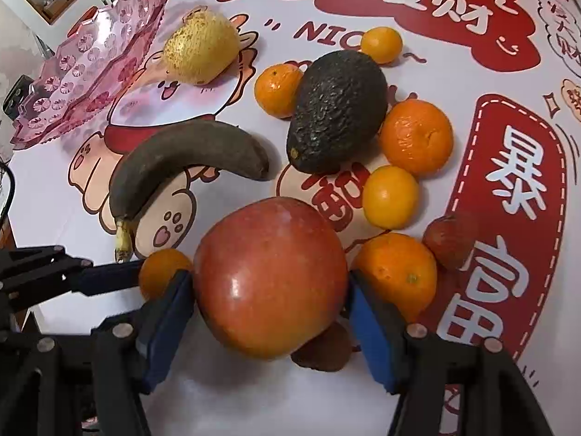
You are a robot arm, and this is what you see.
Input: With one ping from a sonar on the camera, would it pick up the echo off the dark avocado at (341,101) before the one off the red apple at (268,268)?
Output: No.
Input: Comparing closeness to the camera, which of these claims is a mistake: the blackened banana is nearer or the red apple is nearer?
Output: The blackened banana is nearer.
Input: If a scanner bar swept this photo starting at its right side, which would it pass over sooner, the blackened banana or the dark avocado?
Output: The dark avocado.
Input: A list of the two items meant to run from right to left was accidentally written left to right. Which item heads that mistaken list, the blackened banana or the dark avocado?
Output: The blackened banana.
